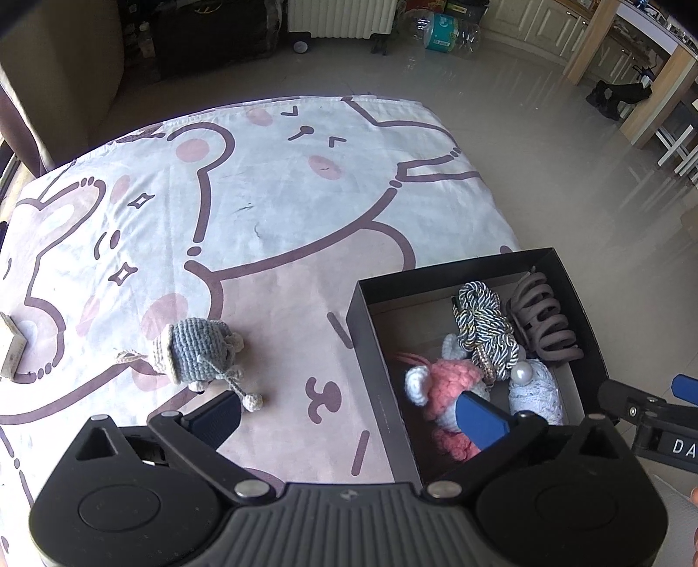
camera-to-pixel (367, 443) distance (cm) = 24.4
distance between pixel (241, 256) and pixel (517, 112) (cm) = 104.3
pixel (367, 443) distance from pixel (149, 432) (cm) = 19.0
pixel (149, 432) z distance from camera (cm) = 8.2
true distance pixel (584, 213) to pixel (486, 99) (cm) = 49.2
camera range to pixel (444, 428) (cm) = 22.5
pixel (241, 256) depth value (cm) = 29.1
